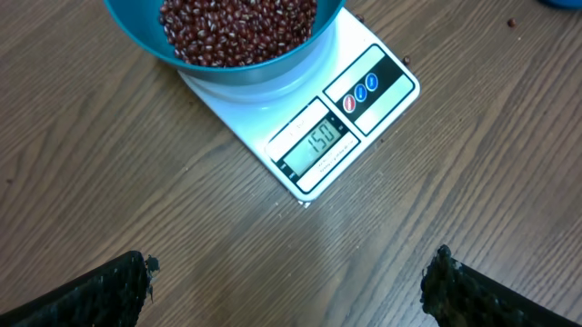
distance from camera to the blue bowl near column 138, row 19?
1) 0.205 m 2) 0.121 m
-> 1) 0.205 m
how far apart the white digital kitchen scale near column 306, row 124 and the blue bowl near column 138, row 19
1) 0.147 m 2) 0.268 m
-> 1) 0.147 m
